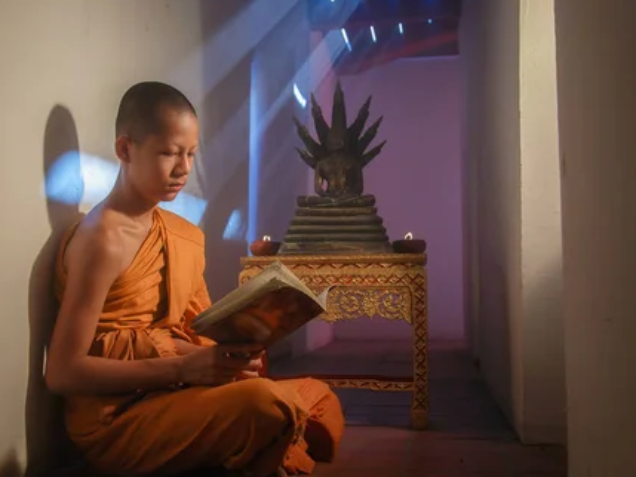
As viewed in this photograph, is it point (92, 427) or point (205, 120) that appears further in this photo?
point (205, 120)

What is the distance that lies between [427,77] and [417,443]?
622 cm

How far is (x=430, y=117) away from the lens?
27.9 ft

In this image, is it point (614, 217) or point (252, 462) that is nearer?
point (614, 217)

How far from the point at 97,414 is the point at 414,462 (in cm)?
115

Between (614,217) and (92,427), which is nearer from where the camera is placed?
(614,217)

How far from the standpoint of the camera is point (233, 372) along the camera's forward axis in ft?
7.71

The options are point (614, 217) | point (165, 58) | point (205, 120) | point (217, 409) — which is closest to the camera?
point (614, 217)

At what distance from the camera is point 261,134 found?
5.66 meters

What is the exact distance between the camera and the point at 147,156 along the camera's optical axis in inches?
99.5

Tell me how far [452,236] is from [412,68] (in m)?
2.01

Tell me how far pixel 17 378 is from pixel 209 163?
2.22 meters

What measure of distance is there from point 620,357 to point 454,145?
7002 millimetres

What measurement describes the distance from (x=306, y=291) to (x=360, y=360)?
398 cm

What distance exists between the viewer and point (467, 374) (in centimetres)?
520

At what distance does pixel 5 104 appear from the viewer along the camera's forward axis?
89.6 inches

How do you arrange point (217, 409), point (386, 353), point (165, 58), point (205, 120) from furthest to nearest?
point (386, 353)
point (205, 120)
point (165, 58)
point (217, 409)

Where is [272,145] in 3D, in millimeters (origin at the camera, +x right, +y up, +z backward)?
(-374, 750, -6046)

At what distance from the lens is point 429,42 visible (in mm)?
8191

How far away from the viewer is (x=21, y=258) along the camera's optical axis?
7.76ft

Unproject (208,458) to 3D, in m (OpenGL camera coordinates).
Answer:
(-0.35, -0.71, -2.37)

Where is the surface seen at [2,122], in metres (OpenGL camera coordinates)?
(-0.97, 0.36, -2.26)

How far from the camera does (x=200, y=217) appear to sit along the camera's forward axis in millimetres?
4105
